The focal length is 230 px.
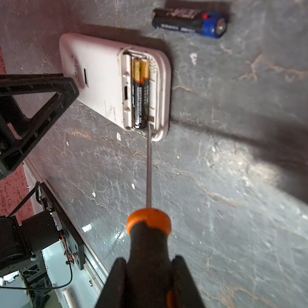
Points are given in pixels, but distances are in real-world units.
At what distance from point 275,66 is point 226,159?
0.049 m

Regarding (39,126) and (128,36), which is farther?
(39,126)

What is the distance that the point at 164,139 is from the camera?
15.7 centimetres

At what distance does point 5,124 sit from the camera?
0.544 ft

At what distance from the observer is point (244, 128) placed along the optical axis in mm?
111

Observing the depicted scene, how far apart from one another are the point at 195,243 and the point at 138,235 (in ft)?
0.282

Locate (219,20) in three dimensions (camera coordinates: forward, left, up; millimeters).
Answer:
(97, -28, 54)

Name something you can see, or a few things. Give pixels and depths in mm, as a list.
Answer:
- black-and-gold seated battery [139, 93]: 142 mm

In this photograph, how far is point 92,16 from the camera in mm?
180

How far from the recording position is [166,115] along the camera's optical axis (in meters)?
0.144

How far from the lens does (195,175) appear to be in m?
0.144

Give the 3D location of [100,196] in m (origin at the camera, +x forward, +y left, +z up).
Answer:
(0.276, 0.065, -0.047)

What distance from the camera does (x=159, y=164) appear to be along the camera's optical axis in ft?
0.558

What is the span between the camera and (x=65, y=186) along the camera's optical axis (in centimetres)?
38.6

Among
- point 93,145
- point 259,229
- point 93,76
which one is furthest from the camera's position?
point 93,145

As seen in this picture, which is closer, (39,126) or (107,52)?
(107,52)

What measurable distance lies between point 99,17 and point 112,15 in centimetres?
1.9

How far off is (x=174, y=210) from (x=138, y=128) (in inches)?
2.45
